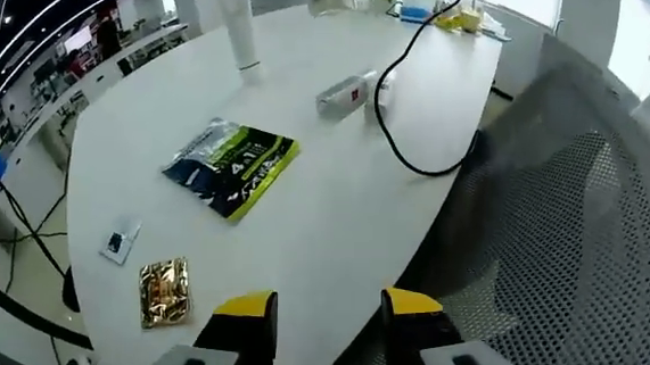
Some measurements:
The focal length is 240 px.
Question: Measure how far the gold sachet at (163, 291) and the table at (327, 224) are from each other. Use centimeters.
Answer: 16.4 cm

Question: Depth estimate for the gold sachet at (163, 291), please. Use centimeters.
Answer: 16.2 cm

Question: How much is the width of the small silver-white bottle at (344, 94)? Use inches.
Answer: 1.7 in

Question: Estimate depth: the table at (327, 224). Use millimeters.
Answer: 204 mm

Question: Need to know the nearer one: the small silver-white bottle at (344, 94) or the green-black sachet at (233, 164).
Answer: the green-black sachet

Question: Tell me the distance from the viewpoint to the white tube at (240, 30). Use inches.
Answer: 12.7 in

